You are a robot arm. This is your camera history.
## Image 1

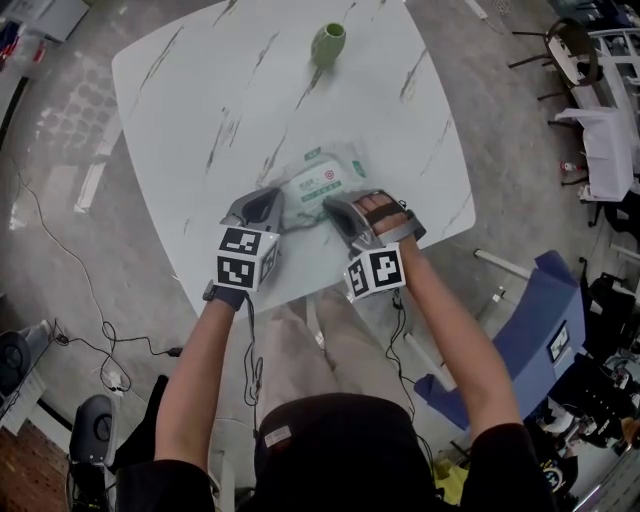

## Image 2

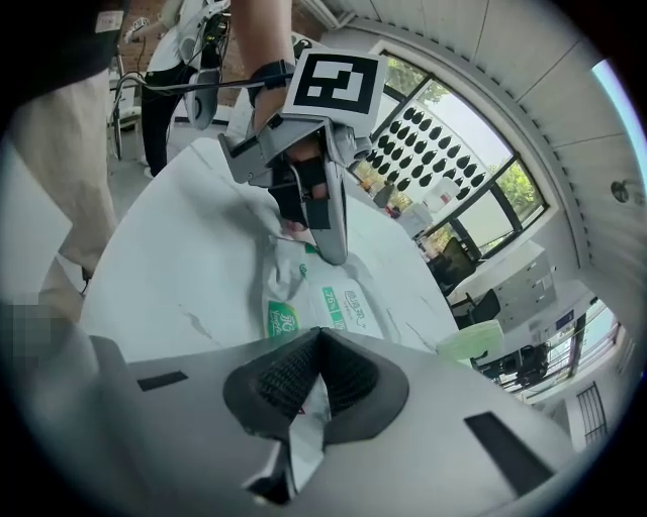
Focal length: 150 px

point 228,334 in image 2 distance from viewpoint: 8.9 centimeters
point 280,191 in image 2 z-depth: 15.3 centimeters
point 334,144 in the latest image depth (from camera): 10.2 centimeters
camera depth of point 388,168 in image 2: 216.7 centimeters
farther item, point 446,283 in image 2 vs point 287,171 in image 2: point 446,283 in image 2
